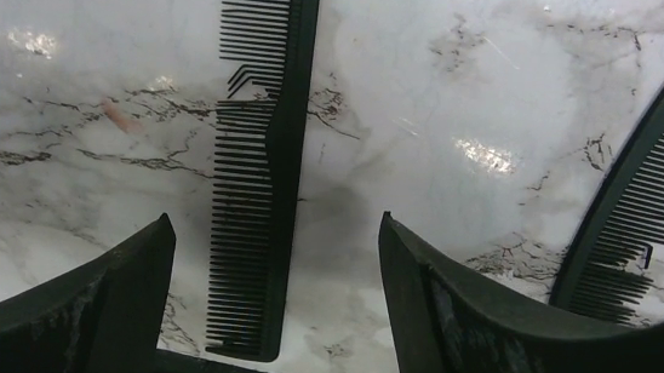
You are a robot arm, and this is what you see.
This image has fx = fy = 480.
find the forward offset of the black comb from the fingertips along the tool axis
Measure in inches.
1.1 in.
